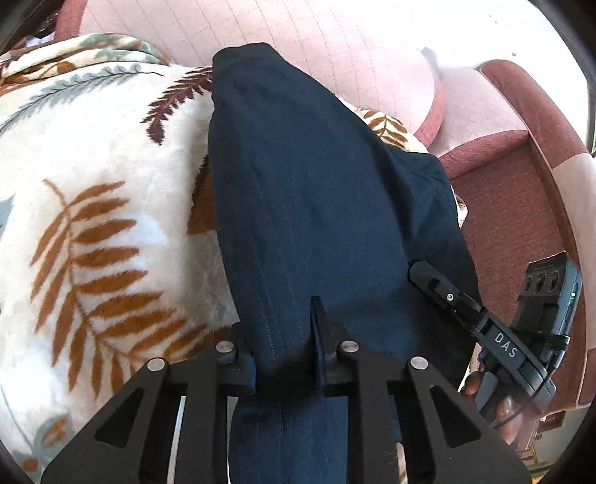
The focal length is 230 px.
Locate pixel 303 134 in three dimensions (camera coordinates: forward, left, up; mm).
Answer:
(149, -11, 77)

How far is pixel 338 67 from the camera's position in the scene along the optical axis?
0.26 meters

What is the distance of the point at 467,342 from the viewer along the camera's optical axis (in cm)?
13.1

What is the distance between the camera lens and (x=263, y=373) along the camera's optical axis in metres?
0.08

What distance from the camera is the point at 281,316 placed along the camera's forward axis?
93mm

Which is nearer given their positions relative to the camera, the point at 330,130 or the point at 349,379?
the point at 349,379

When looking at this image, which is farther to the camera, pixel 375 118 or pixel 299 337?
pixel 375 118

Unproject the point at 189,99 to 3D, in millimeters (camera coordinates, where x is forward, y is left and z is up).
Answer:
(193, 104, 154)

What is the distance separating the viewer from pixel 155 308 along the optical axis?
124 mm

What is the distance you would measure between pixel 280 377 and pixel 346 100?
1.214ft

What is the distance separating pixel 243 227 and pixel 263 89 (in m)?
0.12

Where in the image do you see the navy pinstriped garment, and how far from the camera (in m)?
(298, 179), 0.136 m

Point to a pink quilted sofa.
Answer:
[335, 41]

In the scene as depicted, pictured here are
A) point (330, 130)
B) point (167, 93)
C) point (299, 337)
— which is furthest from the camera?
point (167, 93)

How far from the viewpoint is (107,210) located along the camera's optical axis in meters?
0.12

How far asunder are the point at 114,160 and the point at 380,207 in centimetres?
21.0

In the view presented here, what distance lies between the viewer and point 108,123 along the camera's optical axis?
0.449 feet

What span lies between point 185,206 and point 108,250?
0.07 metres

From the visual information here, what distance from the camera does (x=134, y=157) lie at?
14.4 cm
